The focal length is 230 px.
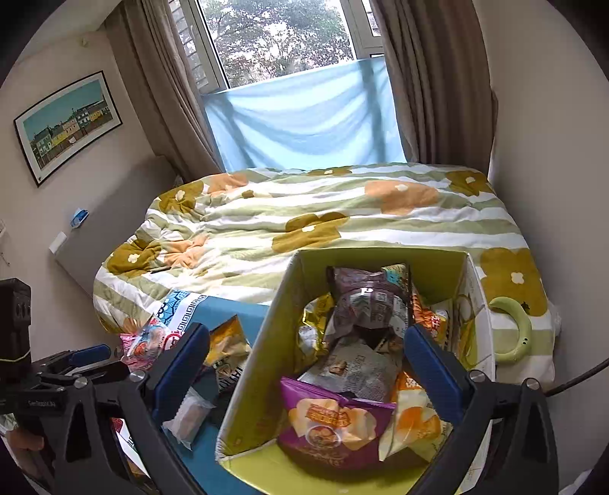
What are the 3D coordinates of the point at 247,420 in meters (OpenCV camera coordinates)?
(-0.061, 0.171, 0.200)

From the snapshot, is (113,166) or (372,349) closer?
(372,349)

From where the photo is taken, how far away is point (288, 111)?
1213mm

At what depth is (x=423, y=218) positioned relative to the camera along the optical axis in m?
0.72

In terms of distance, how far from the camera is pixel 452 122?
889 mm

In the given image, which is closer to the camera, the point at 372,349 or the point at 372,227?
the point at 372,349

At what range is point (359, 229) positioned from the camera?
768 millimetres

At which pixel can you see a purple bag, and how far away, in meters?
(329,422), 0.189 meters

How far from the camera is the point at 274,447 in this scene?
22.3 centimetres

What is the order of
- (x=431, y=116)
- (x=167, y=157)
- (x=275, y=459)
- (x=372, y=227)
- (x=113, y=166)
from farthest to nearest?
(x=167, y=157), (x=113, y=166), (x=431, y=116), (x=372, y=227), (x=275, y=459)

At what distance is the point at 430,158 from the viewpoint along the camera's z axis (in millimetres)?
1048

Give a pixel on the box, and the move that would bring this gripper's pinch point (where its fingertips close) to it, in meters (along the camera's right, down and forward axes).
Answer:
(255, 365), offset (-0.053, 0.075, 0.096)

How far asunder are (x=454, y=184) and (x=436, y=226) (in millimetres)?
348

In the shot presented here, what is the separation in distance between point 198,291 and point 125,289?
1.374 ft

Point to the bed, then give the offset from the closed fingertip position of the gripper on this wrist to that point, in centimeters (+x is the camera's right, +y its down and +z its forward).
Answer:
[342,217], offset (13.8, -18.9, 71.0)

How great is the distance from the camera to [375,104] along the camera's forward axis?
1.07m

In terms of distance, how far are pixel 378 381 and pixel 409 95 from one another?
119.5 cm

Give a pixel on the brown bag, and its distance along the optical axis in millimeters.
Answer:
(367, 304), 238 millimeters

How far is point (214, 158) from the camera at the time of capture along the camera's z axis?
1401 millimetres

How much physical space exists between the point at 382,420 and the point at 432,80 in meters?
1.29

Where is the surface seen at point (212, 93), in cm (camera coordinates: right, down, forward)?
(-60.7, -109.1, 117.7)
